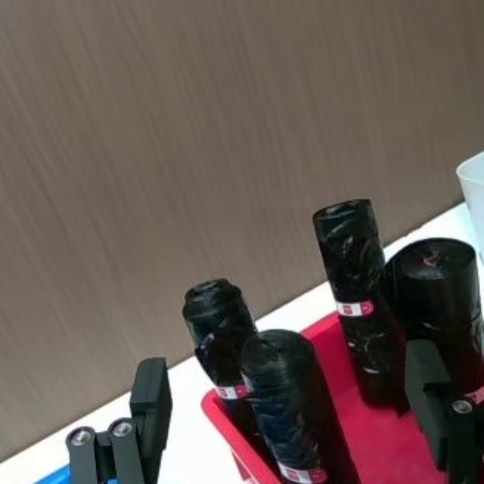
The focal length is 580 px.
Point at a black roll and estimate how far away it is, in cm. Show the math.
Pixel: (295, 413)
Opposite edges: (259, 426), (330, 402)
Size in pixels = √((330 - 259)² + (426 - 402)²) = 75 px
Real size ≈ 4.0 cm
Distance = focal length · real size / size in pixels = 580 · 4.0 / 75 = 30.9 cm
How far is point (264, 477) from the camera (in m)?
0.345
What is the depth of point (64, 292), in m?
0.540
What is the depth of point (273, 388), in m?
0.291
